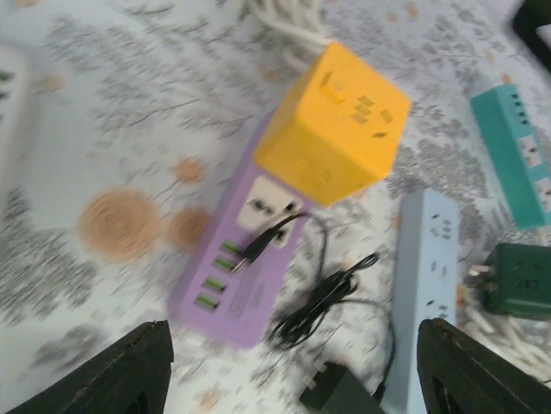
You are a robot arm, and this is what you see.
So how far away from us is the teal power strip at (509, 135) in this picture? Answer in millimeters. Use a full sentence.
Measured from the camera, the teal power strip at (509, 135) is 394 millimeters away.
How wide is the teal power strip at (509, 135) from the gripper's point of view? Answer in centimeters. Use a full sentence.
To grasp the teal power strip at (509, 135), the gripper must open about 5.4 centimeters.
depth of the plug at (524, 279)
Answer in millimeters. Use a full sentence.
The range from the camera to the plug at (524, 279) is 304 millimeters.
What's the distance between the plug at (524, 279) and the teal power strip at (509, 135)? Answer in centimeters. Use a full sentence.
A straight line from the plug at (524, 279) to the teal power strip at (509, 135) would be 16.7 centimeters long.
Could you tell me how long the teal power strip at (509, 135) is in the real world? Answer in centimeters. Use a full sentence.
The longest measurement of the teal power strip at (509, 135) is around 15.4 centimeters.
